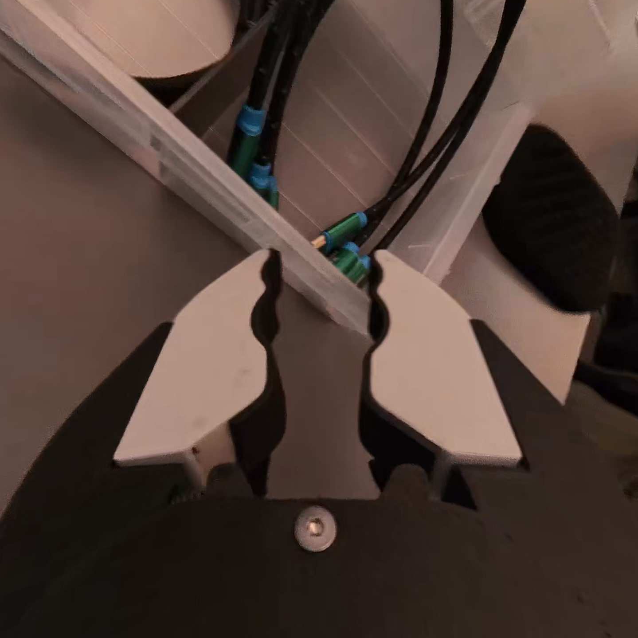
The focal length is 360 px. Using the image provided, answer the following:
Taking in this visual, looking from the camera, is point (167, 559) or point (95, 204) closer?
point (167, 559)

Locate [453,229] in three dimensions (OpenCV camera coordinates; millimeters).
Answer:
(76, -52, 192)

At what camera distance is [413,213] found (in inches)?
8.25

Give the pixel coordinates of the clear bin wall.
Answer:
(177,149)

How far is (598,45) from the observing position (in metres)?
0.191

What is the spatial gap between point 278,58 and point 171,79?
0.077 meters

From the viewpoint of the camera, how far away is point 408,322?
9.2cm

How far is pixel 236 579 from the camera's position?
0.050m

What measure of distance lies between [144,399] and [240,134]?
0.120 m

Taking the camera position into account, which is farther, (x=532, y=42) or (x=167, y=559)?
(x=532, y=42)

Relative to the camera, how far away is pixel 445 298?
0.100 metres

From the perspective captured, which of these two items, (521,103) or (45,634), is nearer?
(45,634)

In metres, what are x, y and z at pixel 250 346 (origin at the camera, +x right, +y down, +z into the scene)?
(-0.016, 0.006, 0.087)

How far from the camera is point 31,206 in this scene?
15.9cm

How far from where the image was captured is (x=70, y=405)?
174 mm

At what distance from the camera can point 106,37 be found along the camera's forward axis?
16.4 cm

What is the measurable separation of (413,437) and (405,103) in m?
0.256

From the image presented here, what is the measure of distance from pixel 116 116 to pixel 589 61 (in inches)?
10.41
